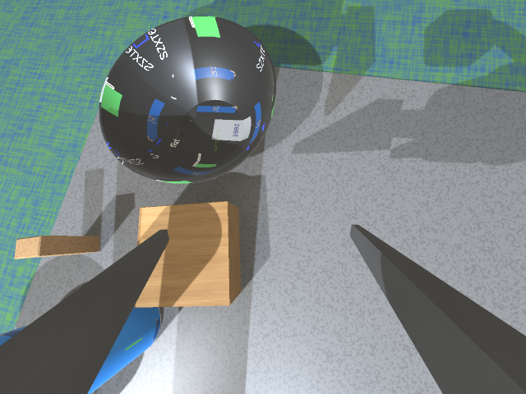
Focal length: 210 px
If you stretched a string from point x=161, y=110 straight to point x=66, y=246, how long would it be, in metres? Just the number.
0.148
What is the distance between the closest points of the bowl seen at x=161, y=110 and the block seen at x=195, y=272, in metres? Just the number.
0.016
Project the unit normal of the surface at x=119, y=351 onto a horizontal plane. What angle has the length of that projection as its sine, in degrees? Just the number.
90
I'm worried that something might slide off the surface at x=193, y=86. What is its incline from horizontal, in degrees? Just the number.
47
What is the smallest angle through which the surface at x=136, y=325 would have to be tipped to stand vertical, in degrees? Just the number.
0
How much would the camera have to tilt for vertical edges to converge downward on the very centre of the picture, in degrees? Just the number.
13
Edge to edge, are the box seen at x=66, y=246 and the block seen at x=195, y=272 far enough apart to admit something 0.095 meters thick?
No
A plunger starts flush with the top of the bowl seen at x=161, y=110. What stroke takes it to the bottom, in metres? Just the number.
0.057
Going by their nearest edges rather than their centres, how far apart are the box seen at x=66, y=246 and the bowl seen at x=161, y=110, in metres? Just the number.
0.085
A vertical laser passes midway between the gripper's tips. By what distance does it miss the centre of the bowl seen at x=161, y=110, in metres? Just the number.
0.122
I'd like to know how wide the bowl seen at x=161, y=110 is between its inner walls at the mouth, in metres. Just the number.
0.137
